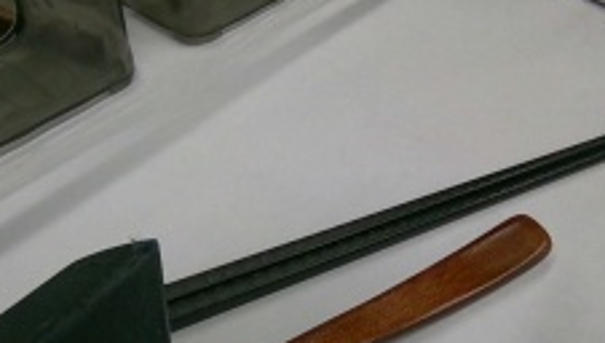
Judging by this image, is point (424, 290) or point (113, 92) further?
point (113, 92)

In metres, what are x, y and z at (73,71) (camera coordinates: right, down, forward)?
(-0.070, -0.031, 0.198)

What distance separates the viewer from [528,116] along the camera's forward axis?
21.3 cm

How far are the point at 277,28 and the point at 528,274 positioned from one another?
5.65 inches

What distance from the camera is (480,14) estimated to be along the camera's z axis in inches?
10.31

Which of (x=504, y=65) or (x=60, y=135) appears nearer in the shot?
(x=60, y=135)

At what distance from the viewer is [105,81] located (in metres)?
0.210

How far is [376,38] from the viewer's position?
24.5 cm

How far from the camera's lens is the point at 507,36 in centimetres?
25.0

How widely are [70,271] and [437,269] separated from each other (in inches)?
4.10

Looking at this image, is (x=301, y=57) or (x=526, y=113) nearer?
(x=526, y=113)

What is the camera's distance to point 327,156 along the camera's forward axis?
0.643 ft

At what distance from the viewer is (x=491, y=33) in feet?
0.827

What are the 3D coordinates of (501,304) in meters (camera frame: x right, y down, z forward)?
(0.056, 0.037, 0.156)

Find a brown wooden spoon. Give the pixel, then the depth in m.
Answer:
[343,333], 0.143 m

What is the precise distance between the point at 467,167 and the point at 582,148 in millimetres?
44

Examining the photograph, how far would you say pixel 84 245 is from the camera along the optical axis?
0.559 ft
